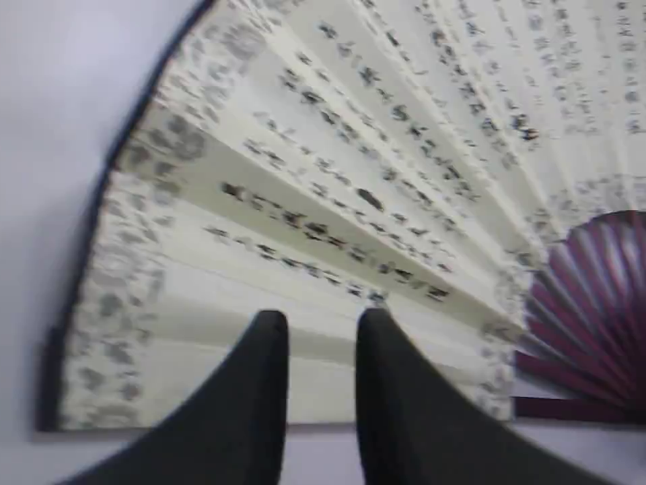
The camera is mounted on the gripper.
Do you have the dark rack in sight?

no

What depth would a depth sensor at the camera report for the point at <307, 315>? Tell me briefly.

That's 25.5cm.

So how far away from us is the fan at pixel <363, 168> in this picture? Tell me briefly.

About 28.2cm.

